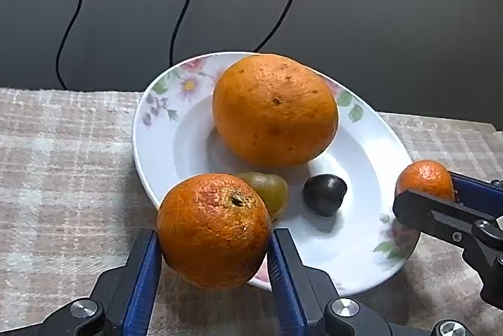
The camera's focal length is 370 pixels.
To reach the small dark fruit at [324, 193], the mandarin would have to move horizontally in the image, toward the right.
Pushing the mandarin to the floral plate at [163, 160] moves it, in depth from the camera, farther
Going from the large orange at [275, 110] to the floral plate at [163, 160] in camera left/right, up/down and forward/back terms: 5.7 centimeters to the left, 2.5 centimeters down and 0.1 centimeters forward.
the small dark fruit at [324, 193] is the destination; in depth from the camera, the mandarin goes farther
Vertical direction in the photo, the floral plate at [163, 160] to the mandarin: down.
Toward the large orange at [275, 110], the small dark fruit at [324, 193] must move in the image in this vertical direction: up.
